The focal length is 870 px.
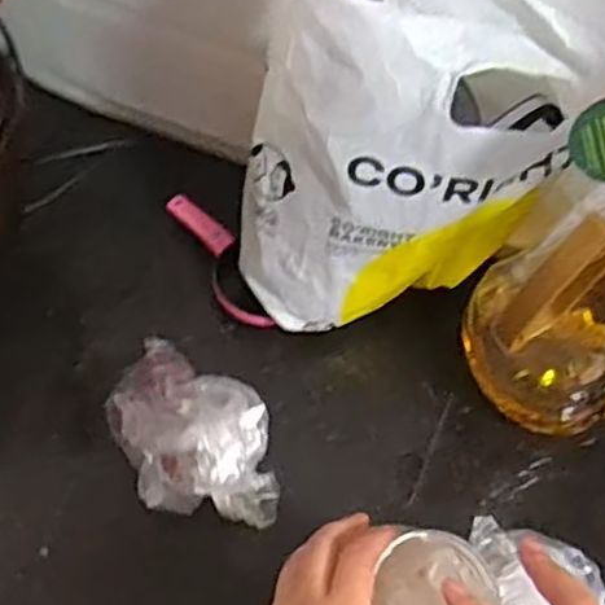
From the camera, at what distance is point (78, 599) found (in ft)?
2.230

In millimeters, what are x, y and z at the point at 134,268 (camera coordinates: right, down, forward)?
(-174, -32, 895)

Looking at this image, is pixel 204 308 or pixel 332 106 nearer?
pixel 332 106

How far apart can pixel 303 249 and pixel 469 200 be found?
141mm

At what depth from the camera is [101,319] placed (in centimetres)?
89.3

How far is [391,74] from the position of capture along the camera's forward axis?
635 mm

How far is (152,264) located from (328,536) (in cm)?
44.1

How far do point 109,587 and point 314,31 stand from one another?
1.491 feet

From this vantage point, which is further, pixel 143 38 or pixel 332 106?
pixel 143 38

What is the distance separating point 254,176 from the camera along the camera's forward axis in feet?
2.465

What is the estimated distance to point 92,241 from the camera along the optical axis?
881 millimetres

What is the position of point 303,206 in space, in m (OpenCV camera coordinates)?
(-0.001, -0.075, 0.731)

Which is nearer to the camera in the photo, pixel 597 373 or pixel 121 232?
pixel 597 373

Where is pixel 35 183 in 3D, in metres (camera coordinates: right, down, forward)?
(-0.259, -0.112, 0.851)

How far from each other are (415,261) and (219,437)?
0.246 meters

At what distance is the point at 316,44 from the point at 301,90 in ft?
0.128

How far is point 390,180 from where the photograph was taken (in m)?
0.685

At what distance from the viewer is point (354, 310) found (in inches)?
30.89

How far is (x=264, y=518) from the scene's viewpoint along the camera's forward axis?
0.625m

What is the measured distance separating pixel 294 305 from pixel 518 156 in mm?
222

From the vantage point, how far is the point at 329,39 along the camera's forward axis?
0.629 metres
